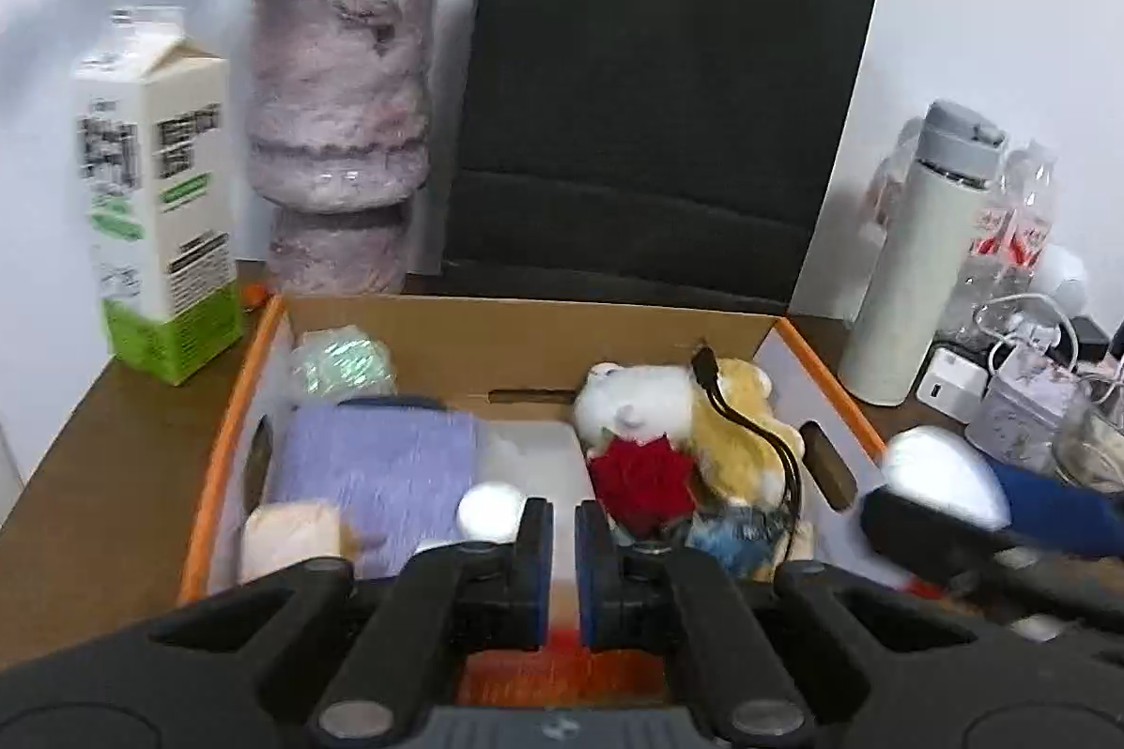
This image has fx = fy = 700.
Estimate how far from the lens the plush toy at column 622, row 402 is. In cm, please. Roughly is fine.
39 centimeters
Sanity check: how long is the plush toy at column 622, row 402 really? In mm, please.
68 millimeters
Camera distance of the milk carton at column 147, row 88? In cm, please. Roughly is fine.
30 centimeters
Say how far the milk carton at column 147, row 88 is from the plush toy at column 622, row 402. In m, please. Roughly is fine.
0.31 meters
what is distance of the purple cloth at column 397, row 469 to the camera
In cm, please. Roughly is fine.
31 centimeters
